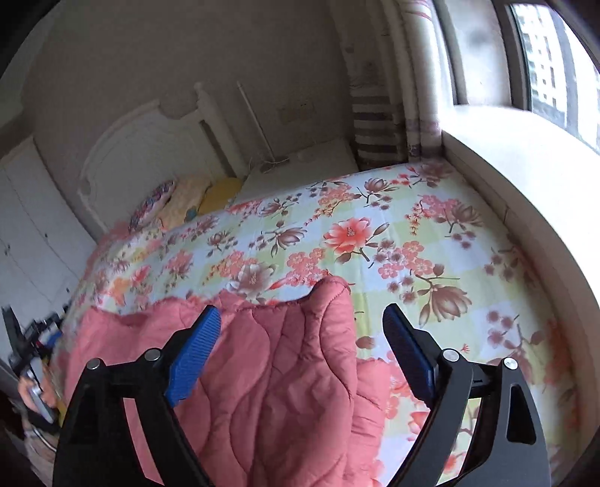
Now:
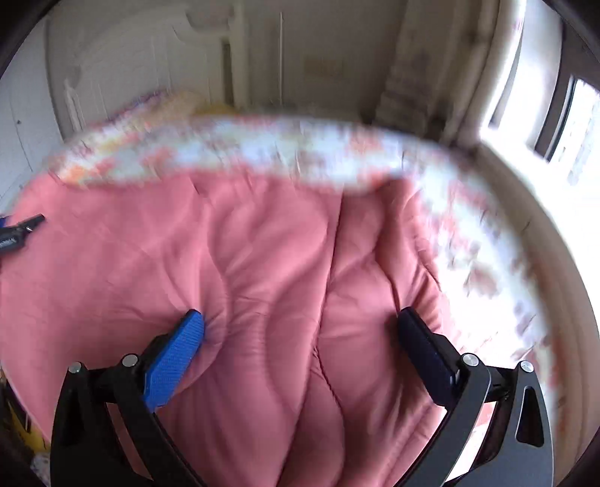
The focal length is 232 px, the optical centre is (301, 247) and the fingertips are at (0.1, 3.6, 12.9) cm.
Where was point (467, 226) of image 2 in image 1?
[431, 247]
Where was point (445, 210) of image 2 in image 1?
[407, 241]
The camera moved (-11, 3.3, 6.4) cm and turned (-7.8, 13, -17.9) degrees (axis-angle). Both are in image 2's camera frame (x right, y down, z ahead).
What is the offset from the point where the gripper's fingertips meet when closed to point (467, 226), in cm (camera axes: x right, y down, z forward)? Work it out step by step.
Same point in image 1: (431, 247)
Lens distortion: too large to triangulate
Estimated depth ≈ 24.3 cm
Right of the camera ≈ 21.4 cm
Down from the camera ≈ -2.7 cm
From the fingertips = (right, down, depth) - fingertips = (21.4, -2.7, 24.3) - (0.1, 3.6, 12.9) = (21.3, -6.3, 11.4) cm
Between the fingers? no
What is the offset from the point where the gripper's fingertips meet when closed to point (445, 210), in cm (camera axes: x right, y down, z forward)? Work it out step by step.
Same point in image 1: (407, 241)
Lens distortion: too large to triangulate
Estimated depth ≈ 26.0 cm
Right of the camera ≈ 18.9 cm
Down from the camera ≈ -4.9 cm
From the fingertips = (right, down, depth) - fingertips = (18.9, -4.9, 26.0) - (0.1, 3.6, 12.9) = (18.8, -8.5, 13.1) cm
Between the fingers? no
